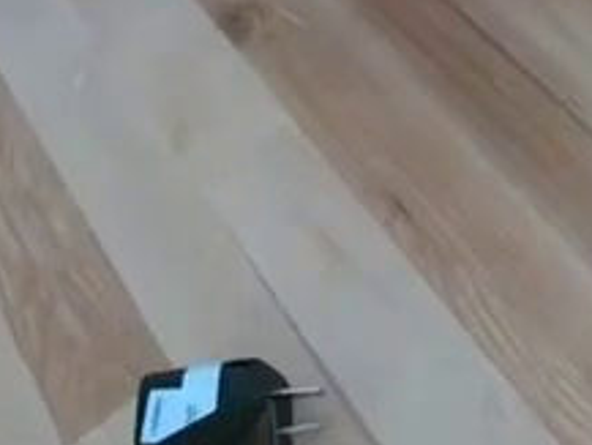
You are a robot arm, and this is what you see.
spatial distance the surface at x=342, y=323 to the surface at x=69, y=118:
0.16 m
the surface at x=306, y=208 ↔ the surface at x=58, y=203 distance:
0.11 m
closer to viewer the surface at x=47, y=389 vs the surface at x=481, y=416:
The surface at x=481, y=416
